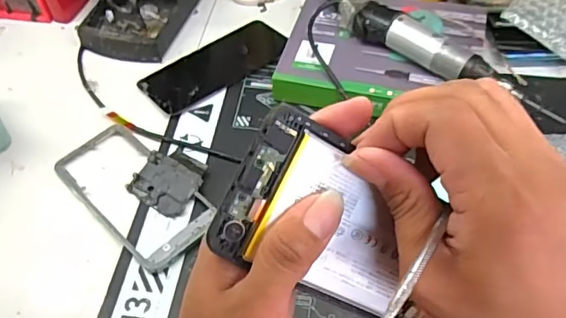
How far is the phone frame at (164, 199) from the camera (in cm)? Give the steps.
Edges: (95, 135), (195, 243)
True span ≈ 13.0 cm
Span in the image = sqrt((195 - 95)^2 + (243 - 135)^2) = 147 px
Focal length ≈ 520 px
Depth = focal length * true span / span in the image = 520 * 13.0 / 147 = 46.0 cm
